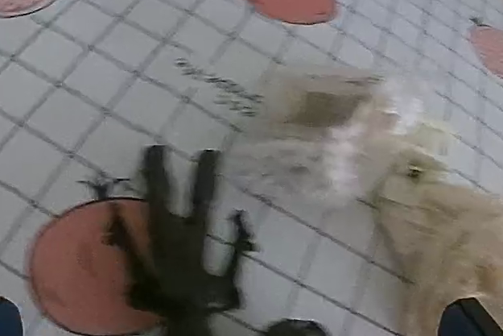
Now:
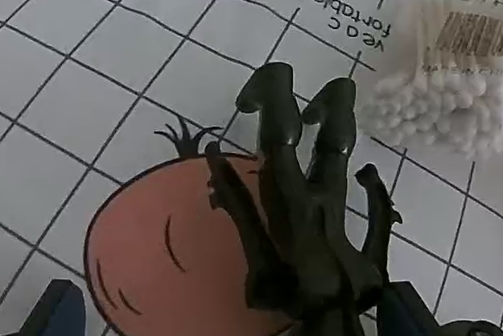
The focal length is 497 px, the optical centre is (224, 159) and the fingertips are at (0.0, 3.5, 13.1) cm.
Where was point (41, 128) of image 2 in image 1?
[0, 175]
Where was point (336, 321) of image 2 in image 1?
[191, 322]
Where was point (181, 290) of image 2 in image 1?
[93, 290]
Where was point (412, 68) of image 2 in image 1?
[267, 137]
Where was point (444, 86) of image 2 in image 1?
[286, 151]
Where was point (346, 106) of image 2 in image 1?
[208, 170]
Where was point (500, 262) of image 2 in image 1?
[345, 283]
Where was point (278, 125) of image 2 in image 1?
[154, 187]
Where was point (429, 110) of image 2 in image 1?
[275, 169]
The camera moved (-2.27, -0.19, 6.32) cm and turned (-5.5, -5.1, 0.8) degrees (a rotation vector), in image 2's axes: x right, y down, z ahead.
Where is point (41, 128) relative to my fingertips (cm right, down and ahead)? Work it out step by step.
In image 1: (0, 175)
Lens distortion: too large to triangulate
Estimated depth ~ 14.7 cm
Right of the camera ~ -5.7 cm
Down from the camera ~ -1.0 cm
From the fingertips = (right, down, depth) - fingertips = (-5.7, -1.0, 14.7) - (0.0, 3.5, 13.1) = (-5.7, -4.5, 1.6) cm
Would the fingertips close on that exact spot? no
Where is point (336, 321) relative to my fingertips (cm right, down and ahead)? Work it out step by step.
In image 1: (191, 322)
Lens distortion: significant, but it mostly cancels in the depth
Corrected for the turn = (191, 322) rotated by (5.5, 5.1, -0.8) degrees = (237, 270)
Shift in x = 237 - 336 = -99 px
Pixels from centre = 237 - 224 = 13 px
Depth = (focal length * move right - pixels from centre * move ahead) / shift = (497 * (-2.27) - 13 * 6.32) / (-99) = (-1128.19 - 82.16) / (-99) = -1210.35 / (-99) = 12.2 cm
Right of the camera ~ 2.9 cm
Down from the camera ~ 4.2 cm
From the fingertips = (right, down, depth) - fingertips = (2.9, 4.2, 12.2) - (0.0, 3.5, 13.1) = (2.9, 0.7, -0.9) cm
Would the fingertips close on that exact spot? maybe
